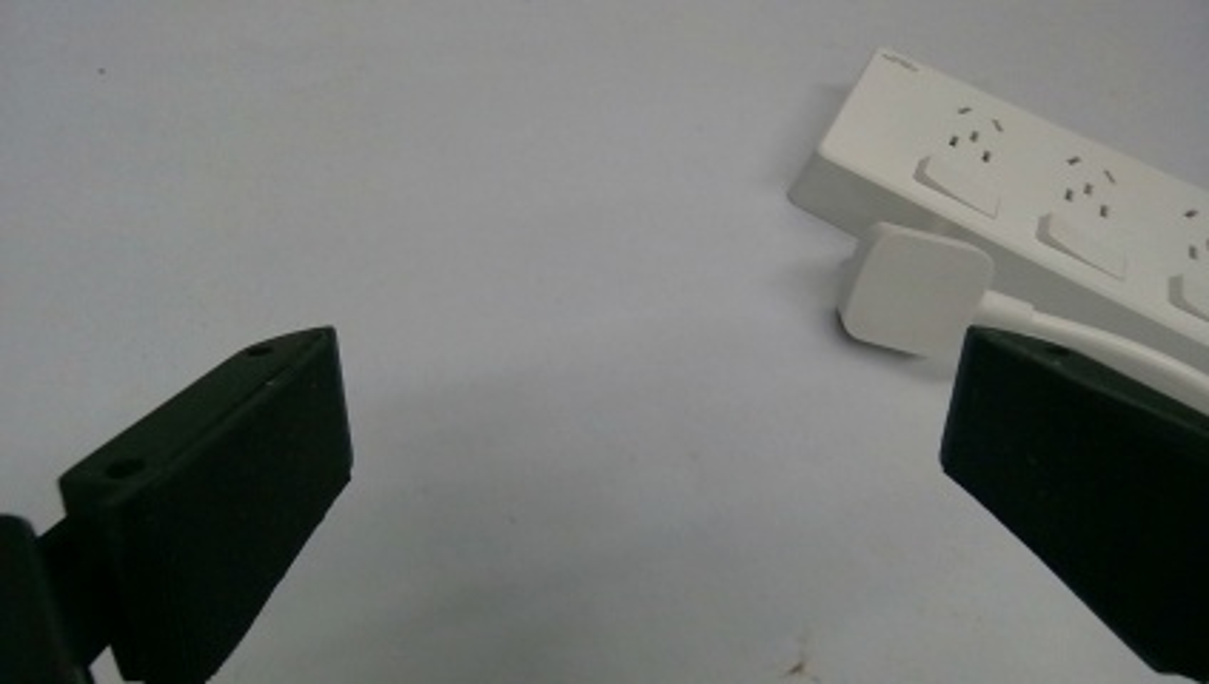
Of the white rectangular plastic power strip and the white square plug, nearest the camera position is the white square plug.
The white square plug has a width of 3.8 cm.
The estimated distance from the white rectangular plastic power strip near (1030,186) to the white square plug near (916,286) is 8.2 cm.
